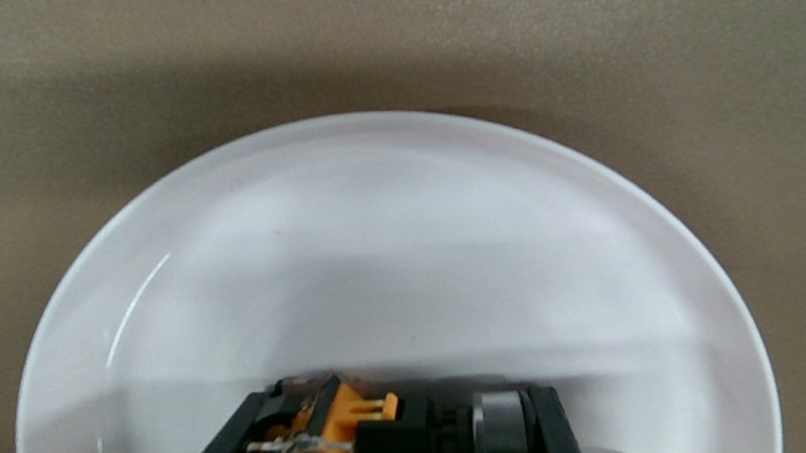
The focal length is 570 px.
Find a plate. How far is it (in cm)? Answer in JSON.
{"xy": [386, 247], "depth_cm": 13.6}
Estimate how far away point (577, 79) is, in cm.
13.2
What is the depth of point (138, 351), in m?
0.140
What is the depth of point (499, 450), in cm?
12.9
